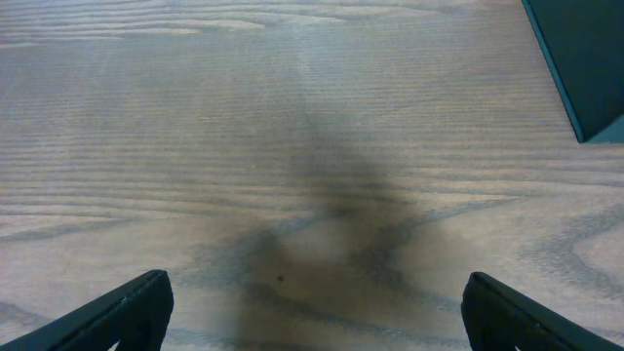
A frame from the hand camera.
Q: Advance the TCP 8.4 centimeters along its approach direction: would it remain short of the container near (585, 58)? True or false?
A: True.
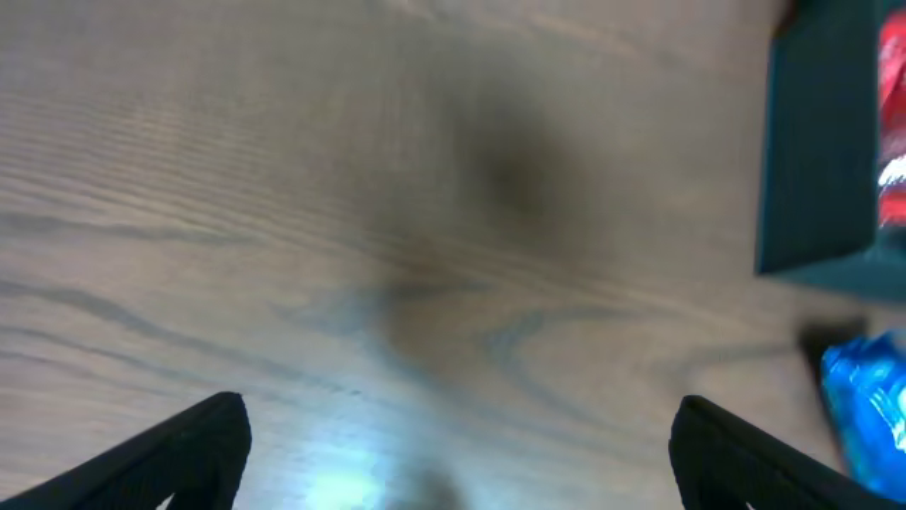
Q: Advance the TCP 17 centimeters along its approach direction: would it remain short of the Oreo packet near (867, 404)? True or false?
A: False.
